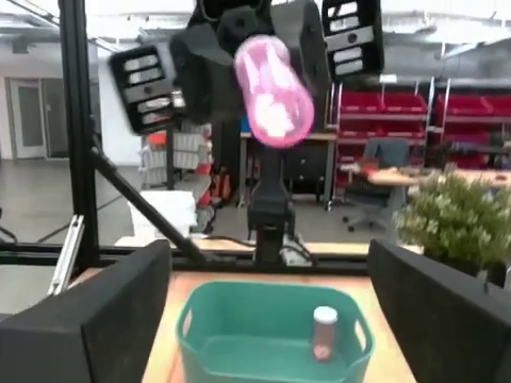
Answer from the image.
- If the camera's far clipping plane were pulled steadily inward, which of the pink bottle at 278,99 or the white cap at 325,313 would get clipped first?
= the white cap
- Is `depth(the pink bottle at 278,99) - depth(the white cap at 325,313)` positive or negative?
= negative
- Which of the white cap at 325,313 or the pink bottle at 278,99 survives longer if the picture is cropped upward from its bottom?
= the pink bottle
